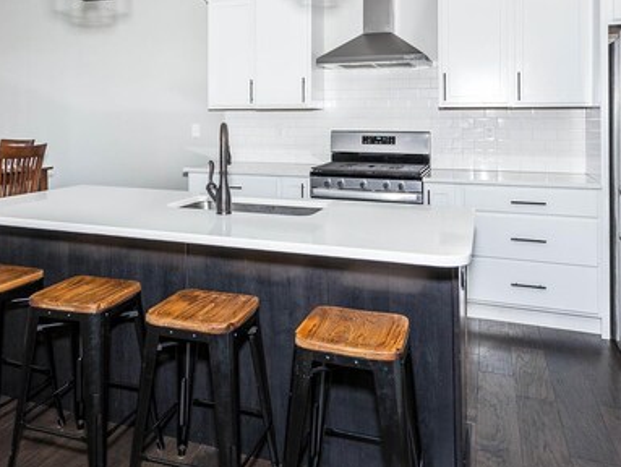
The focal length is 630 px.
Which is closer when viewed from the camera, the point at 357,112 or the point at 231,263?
the point at 231,263

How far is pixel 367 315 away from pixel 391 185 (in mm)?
2227

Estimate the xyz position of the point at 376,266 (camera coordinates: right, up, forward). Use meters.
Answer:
(0.22, -0.11, 2.14)

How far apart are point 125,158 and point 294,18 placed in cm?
205

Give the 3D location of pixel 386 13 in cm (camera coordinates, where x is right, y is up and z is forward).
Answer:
(52, 152, 440)

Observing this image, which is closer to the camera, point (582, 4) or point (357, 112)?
point (582, 4)

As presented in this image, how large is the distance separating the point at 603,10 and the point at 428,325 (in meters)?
2.62

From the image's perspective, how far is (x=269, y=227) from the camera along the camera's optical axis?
2.15 metres

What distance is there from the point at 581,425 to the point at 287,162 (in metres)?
2.93

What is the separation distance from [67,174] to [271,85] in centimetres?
238

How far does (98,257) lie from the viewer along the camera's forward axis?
8.21ft

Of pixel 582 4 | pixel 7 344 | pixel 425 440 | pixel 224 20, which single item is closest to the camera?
pixel 425 440

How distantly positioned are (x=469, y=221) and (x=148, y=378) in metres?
1.27

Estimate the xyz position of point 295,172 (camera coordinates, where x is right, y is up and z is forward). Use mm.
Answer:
(-110, 428, 4421)

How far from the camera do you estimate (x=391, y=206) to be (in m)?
2.75

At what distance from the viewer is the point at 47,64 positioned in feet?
18.8

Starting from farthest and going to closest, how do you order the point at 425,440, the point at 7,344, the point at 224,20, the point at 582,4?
the point at 224,20, the point at 582,4, the point at 7,344, the point at 425,440

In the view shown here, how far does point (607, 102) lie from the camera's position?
3844mm

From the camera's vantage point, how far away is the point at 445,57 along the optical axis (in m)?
4.24

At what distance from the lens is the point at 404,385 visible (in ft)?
6.30

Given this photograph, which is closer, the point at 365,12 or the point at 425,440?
the point at 425,440

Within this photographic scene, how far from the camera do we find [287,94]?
4.59 meters

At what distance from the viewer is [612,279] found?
3.84 metres
